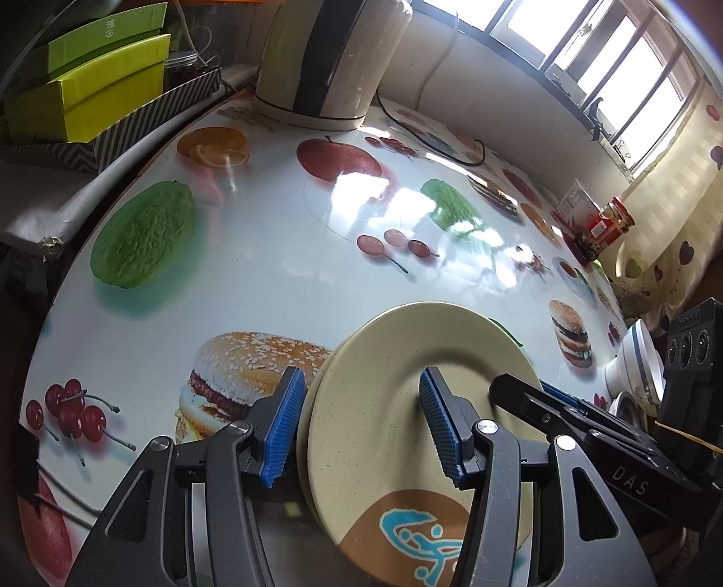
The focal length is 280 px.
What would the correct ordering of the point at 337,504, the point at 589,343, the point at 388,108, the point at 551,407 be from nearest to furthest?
the point at 337,504 → the point at 551,407 → the point at 589,343 → the point at 388,108

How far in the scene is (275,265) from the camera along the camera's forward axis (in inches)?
6.15

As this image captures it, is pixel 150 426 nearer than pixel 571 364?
Yes

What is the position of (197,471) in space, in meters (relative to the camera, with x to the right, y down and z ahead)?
(-0.049, 0.051, 0.062)

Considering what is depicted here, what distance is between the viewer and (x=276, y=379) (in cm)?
12.6

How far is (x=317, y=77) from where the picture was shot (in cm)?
19.9

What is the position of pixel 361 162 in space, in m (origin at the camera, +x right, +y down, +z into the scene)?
(0.002, -0.135, 0.243)

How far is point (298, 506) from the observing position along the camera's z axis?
0.099 meters

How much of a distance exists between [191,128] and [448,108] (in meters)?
0.465

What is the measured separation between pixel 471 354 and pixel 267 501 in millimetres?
130

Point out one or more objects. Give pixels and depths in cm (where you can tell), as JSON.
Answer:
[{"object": "counter", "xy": [271, 270], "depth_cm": 15.3}, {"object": "kettle", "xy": [326, 58]}, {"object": "jar label", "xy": [601, 227]}]

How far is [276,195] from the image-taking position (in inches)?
7.21

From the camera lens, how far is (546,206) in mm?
435

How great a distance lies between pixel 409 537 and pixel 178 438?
0.108 meters

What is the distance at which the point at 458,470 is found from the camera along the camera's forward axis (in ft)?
0.214

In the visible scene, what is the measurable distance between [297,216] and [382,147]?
16.7cm

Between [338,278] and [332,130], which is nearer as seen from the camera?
[338,278]

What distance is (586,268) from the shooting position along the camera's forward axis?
36.8cm
